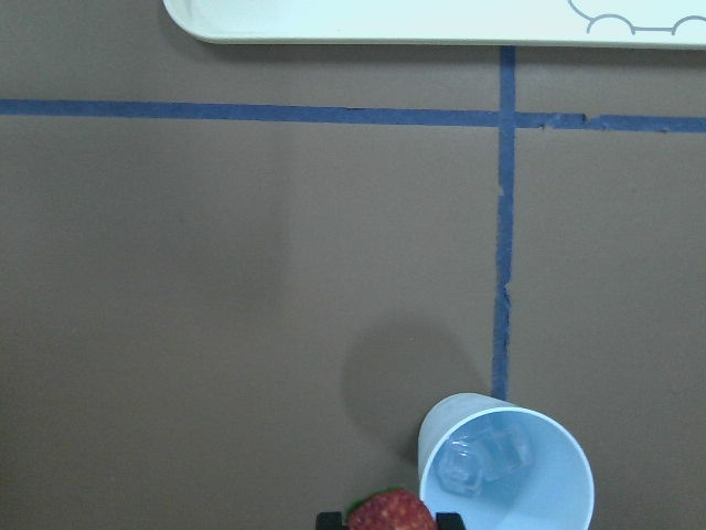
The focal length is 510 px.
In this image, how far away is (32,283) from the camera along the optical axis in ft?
1.020

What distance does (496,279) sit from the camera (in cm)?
31.3

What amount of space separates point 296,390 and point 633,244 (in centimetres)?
22.5

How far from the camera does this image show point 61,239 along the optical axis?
312 millimetres

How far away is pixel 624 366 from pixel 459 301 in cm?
10.8

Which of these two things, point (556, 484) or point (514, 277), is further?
point (514, 277)

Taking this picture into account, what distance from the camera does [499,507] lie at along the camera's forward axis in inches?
11.03

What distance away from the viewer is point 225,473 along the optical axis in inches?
12.08

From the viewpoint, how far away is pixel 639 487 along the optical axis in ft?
1.011

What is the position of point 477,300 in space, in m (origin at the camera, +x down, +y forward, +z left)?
(0.020, 0.313, -0.075)

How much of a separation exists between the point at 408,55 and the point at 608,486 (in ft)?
0.949

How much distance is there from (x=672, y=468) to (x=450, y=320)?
161 mm

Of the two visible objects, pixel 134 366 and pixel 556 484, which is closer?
pixel 556 484

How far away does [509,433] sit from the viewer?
0.297 meters

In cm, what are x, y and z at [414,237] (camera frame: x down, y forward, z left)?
(-1.8, 31.4, -3.7)

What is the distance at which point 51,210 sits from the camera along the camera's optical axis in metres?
0.313

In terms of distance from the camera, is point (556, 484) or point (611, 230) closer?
point (556, 484)

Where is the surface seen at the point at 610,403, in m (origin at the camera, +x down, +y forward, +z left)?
(0.082, 0.310, -0.156)

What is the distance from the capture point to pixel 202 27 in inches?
12.35

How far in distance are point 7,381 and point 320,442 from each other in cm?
19.3

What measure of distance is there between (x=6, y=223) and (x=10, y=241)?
1.1 cm
